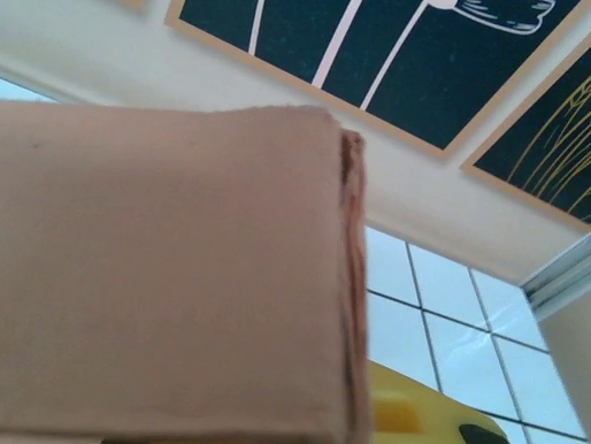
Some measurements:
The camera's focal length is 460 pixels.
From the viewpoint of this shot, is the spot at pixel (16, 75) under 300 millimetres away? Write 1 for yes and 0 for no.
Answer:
0
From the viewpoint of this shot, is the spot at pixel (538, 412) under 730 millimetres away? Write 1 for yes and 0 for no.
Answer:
1
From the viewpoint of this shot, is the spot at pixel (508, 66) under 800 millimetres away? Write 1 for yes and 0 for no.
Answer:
1
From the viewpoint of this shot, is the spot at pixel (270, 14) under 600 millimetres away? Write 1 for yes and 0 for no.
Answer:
1
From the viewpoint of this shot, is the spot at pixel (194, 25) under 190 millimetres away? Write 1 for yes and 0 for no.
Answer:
0
